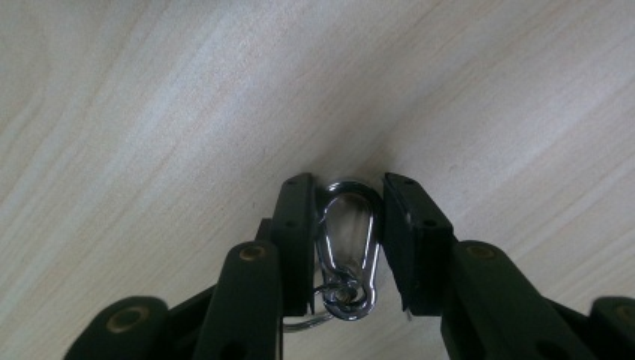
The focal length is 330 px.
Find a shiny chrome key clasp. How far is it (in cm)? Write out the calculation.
Pixel: (349, 294)
Edges: (343, 318), (352, 180)
Span in the image = √((352 − 343)² + (318 − 180)²) = 138 px
Physical span ≈ 4.2 cm
Distance = focal length × physical span / span in the image = 330 × 4.2 / 138 = 10.0 cm
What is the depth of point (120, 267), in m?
0.12
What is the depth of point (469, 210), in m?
0.11
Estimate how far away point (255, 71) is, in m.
0.10
